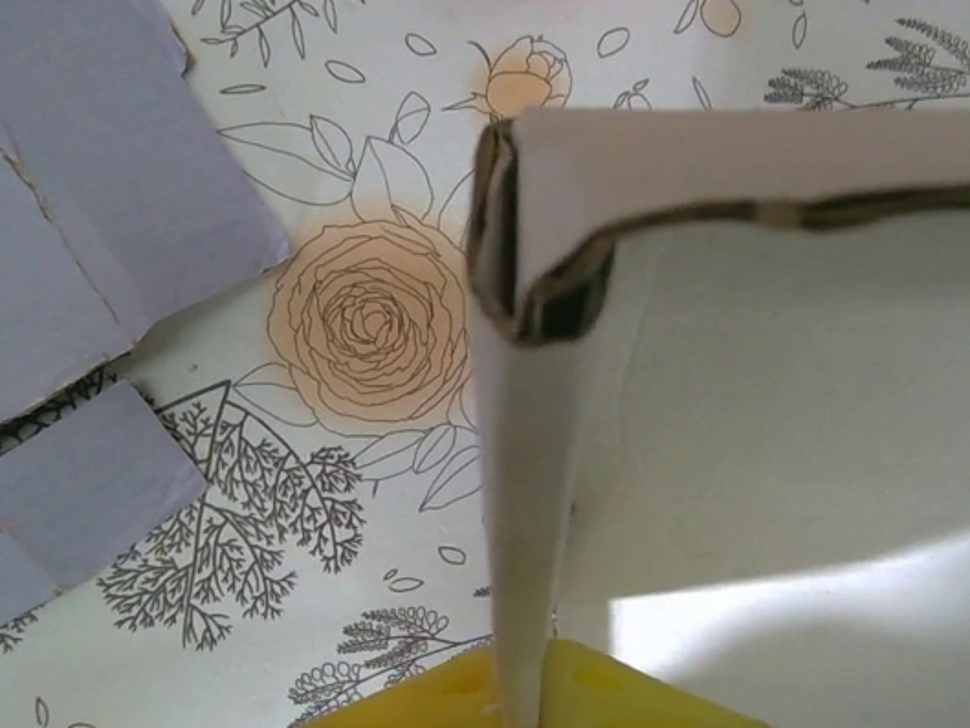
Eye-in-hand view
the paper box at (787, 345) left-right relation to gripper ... Right.
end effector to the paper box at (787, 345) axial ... 4.1 cm.
